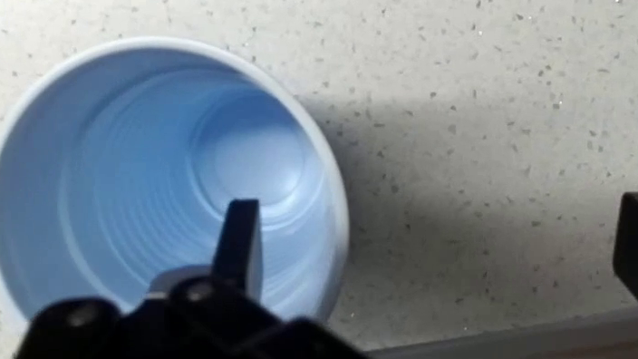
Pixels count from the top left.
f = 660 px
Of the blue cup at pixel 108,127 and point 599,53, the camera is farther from point 599,53.
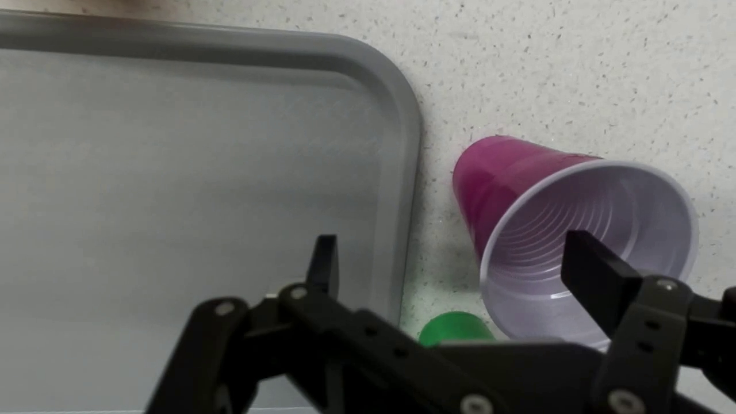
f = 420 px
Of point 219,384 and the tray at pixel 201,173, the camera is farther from the tray at pixel 201,173.
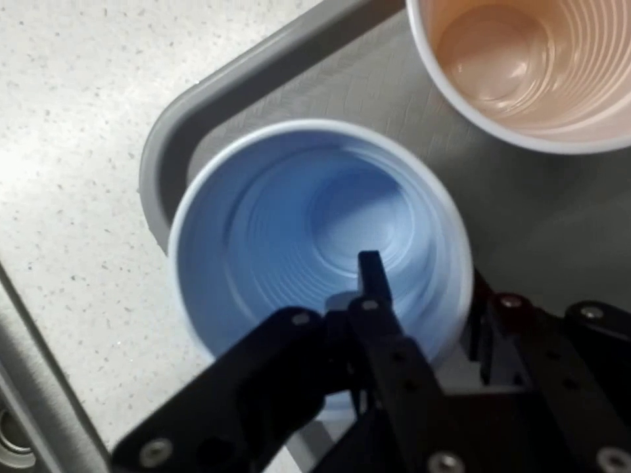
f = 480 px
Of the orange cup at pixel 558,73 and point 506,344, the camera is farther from the orange cup at pixel 558,73.
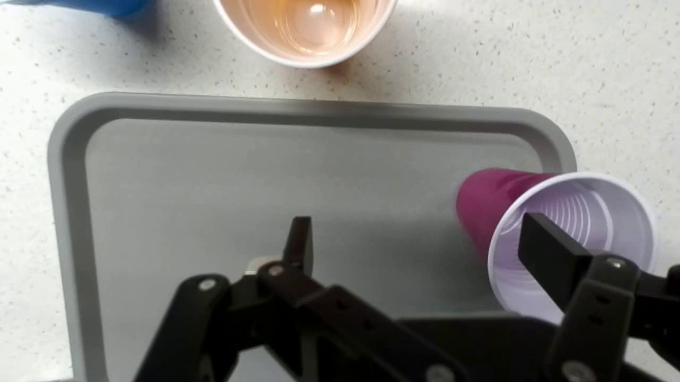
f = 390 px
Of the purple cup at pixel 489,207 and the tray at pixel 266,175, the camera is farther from the tray.
